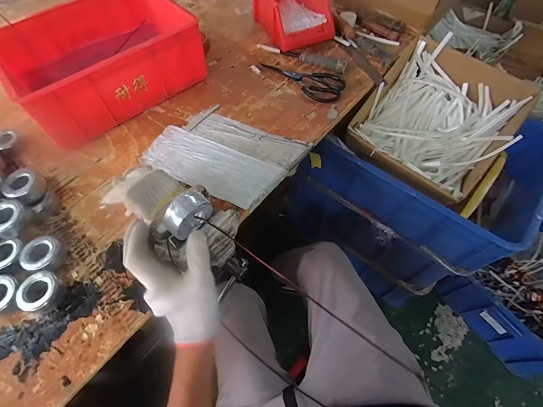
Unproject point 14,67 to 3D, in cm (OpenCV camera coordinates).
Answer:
(-62.0, -32.8, 68.9)

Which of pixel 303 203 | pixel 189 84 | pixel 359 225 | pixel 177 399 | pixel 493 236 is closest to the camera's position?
pixel 177 399

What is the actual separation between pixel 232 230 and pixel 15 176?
45.8cm

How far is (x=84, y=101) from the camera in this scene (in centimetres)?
60.1

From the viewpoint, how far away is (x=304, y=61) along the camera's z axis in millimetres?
800

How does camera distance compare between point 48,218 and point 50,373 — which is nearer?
point 50,373

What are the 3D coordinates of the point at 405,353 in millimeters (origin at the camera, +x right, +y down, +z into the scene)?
(258, 290, 589)

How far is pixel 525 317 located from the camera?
111.8cm

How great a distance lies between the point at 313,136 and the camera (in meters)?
0.666

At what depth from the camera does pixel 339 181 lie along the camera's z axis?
2.798 feet

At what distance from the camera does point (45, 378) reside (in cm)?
43.2

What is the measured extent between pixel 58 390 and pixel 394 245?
0.811 metres

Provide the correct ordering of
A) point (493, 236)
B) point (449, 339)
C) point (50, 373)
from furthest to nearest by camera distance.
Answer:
point (449, 339) → point (493, 236) → point (50, 373)

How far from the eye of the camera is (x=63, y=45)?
74.5 cm

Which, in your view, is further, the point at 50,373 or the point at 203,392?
the point at 50,373

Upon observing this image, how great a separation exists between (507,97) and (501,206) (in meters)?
0.275

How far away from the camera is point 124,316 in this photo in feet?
1.567

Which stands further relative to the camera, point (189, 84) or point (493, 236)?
point (189, 84)

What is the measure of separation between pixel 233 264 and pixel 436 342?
113.2 centimetres

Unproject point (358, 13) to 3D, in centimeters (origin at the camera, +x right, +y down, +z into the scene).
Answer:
(26.1, -57.0, 89.1)

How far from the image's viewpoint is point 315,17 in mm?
809

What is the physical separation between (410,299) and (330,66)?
999 mm

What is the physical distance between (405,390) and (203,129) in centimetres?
64.9
